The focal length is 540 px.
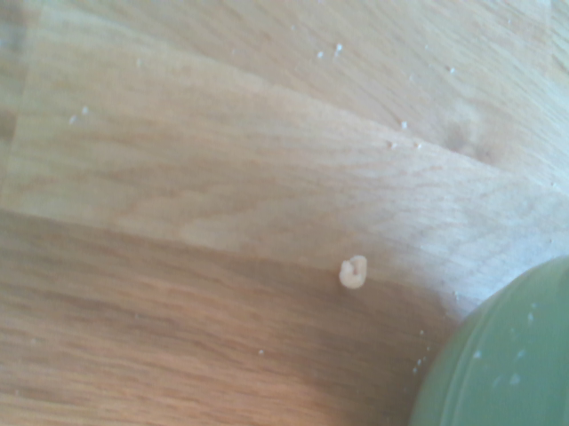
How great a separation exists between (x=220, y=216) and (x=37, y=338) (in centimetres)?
4.9

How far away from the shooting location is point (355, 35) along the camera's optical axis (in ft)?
0.566

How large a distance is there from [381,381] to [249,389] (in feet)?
0.145

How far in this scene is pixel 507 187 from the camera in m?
0.204

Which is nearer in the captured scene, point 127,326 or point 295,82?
point 127,326

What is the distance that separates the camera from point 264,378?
13.7cm

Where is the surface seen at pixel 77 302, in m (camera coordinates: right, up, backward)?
(-0.044, -0.019, -0.115)

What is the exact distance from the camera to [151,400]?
0.395ft

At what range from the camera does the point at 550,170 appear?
0.221 metres

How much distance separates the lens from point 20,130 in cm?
11.4

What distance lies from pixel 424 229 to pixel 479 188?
0.034 metres

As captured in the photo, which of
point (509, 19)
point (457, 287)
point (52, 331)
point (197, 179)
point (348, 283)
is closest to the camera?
point (52, 331)

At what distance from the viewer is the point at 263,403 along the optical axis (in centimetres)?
13.6

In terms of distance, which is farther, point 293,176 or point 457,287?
point 457,287

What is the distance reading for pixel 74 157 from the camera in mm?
119

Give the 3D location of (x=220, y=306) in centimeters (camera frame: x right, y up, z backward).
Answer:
(-1.6, -2.3, -13.3)

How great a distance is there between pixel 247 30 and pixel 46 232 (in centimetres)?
7.7

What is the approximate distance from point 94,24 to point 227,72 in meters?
0.034

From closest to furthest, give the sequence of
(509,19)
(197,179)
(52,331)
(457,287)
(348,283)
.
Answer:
(52,331)
(197,179)
(348,283)
(457,287)
(509,19)

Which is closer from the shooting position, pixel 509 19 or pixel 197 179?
pixel 197 179

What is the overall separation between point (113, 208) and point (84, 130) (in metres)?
0.018

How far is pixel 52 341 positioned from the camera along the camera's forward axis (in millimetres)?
111

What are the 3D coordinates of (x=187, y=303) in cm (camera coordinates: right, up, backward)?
(-2.3, -2.1, -12.8)
